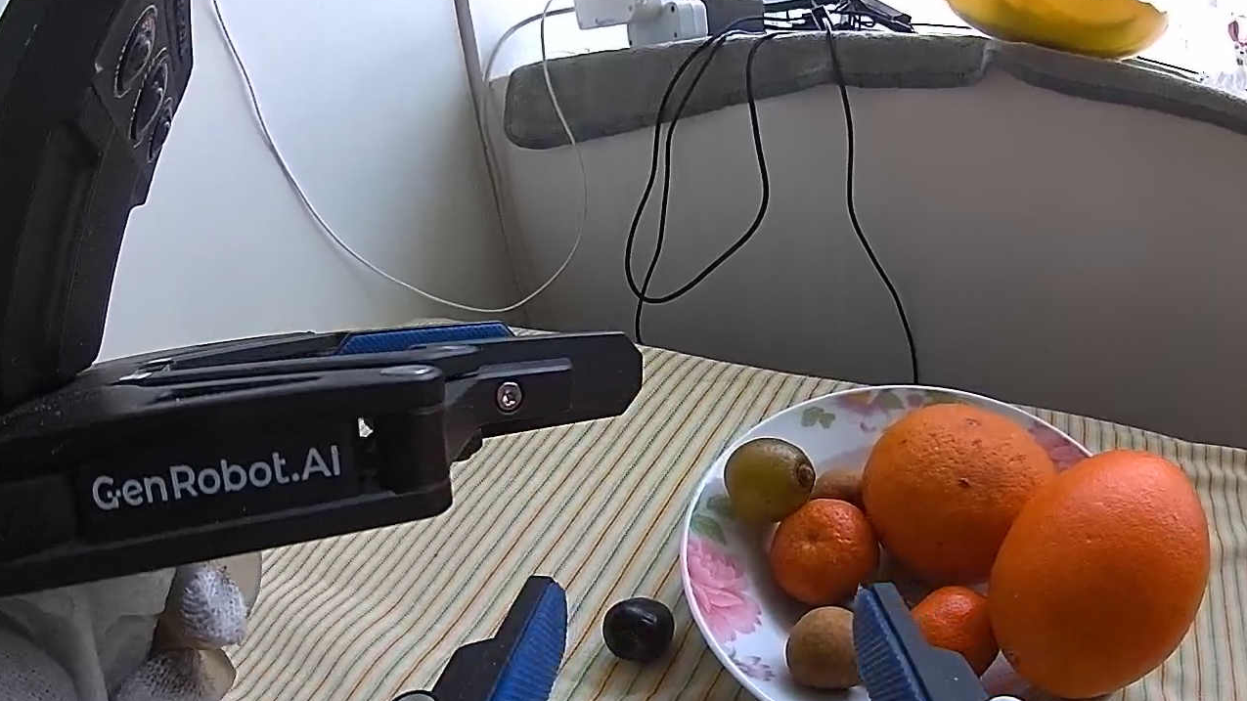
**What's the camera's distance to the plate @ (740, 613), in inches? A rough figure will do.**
Roughly 8 in

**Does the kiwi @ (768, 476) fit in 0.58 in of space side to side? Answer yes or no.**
No

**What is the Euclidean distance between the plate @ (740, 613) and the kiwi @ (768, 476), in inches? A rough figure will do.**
Roughly 2 in

